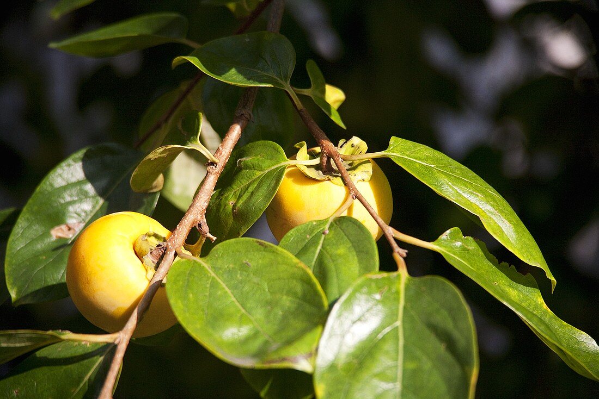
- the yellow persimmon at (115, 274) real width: 6 cm
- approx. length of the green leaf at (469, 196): 11 cm
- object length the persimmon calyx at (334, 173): 4 cm
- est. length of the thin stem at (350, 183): 11 cm
